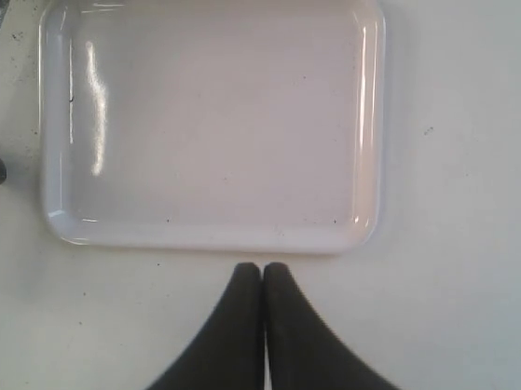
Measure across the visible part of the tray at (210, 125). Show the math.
Actual size: about 26.7 cm
Opposite edges: (41, 126), (380, 126)
Size in the image = 380 - 41 = 339 px
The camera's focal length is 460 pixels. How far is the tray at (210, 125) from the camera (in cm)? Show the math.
Distance from the camera = focal length * actual size / size in the image = 460 * 26.7 / 339 = 36.2 cm
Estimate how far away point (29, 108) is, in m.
0.37
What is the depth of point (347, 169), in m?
0.35
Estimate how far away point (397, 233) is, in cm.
34.4
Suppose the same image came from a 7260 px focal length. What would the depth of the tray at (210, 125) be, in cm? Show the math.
Distance from the camera = focal length * actual size / size in the image = 7260 * 26.7 / 339 = 571.8 cm
